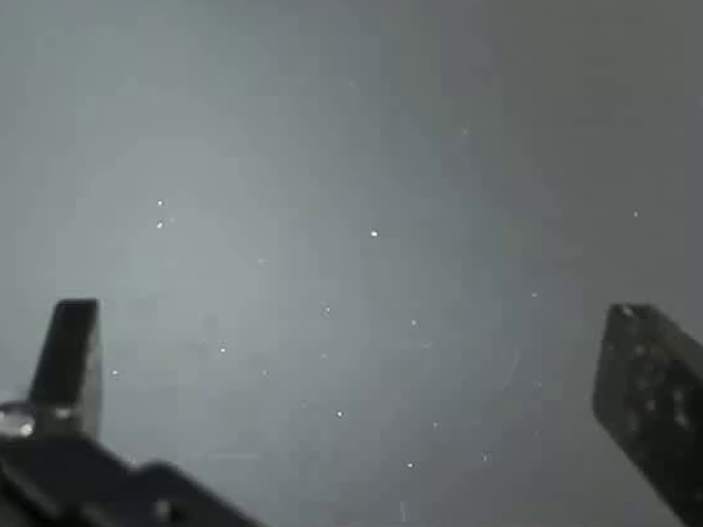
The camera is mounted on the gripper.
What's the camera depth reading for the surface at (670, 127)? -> 54.4 cm.
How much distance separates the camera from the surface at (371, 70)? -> 50.6 cm.
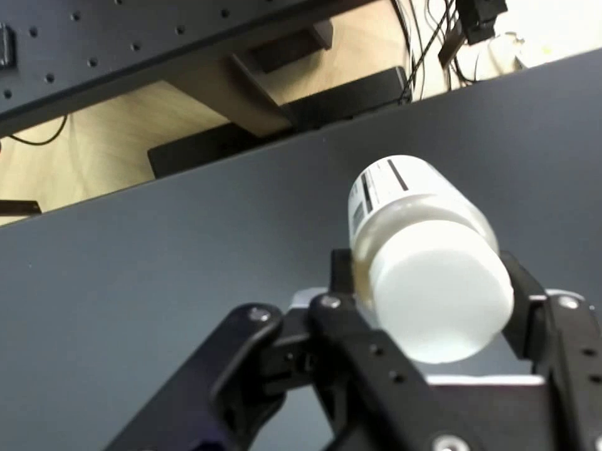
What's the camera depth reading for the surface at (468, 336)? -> 13.5 cm.
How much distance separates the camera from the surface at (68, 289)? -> 32.5 cm.
